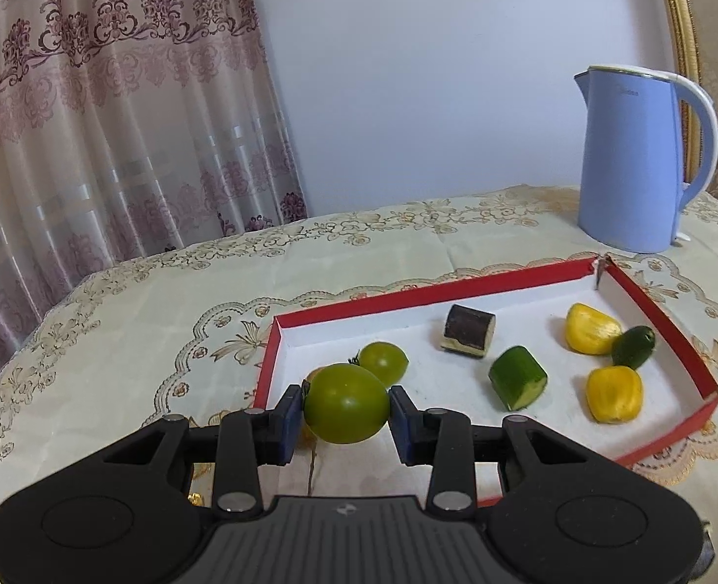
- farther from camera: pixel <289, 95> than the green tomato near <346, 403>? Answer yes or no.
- yes
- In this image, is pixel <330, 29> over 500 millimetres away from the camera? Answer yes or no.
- yes
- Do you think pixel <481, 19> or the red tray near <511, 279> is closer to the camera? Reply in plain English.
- Of pixel <481, 19> and the red tray near <511, 279>, the one in front from the camera's view is the red tray near <511, 279>.
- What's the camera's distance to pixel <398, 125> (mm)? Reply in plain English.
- The camera sees pixel <398, 125> at a depth of 1100 millimetres.
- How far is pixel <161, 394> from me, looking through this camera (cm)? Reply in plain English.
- The camera is separated from pixel <161, 394> by 29.7 centimetres.
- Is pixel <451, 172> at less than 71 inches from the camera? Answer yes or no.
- yes
